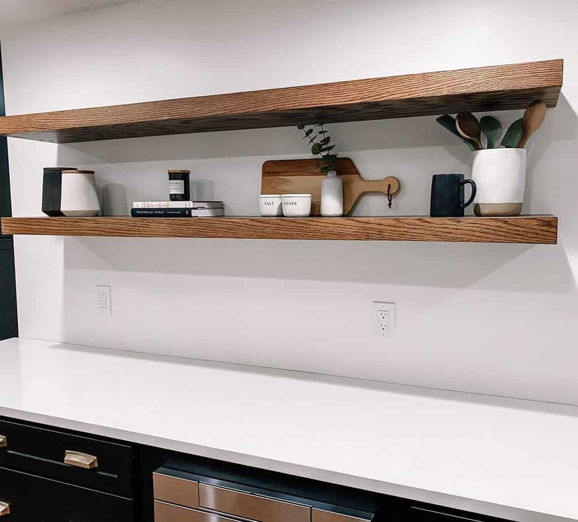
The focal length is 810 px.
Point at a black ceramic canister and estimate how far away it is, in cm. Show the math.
Position in the image: (52, 190)
Endpoints: (49, 215), (55, 167)
Apparent size = √((55 - 49)² + (215 - 167)²) = 48 px
Actual size ≈ 16.2 cm
Distance = focal length · actual size / apparent size = 810 · 16.2 / 48 = 273.4 cm
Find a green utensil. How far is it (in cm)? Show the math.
Position in the image: (452, 128)
Endpoints: (439, 116), (475, 149)
Apparent size = √((475 - 439)² + (149 - 116)²) = 49 px
Actual size ≈ 13.0 cm
Distance = focal length · actual size / apparent size = 810 · 13.0 / 49 = 214.9 cm
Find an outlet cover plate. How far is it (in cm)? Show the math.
Position in the image: (384, 319)
Endpoints: (382, 301), (385, 338)
Apparent size = √((385 - 382)² + (338 - 301)²) = 37 px
Actual size ≈ 11.1 cm
Distance = focal length · actual size / apparent size = 810 · 11.1 / 37 = 243.0 cm
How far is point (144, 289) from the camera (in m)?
2.737
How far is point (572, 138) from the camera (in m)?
2.144
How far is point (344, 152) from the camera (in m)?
2.380
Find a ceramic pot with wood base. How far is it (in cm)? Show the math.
Position in the image: (499, 181)
Endpoints: (497, 215), (501, 148)
Apparent size = √((501 - 497)² + (215 - 148)²) = 67 px
Actual size ≈ 17.0 cm
Distance = focal length · actual size / apparent size = 810 · 17.0 / 67 = 205.5 cm
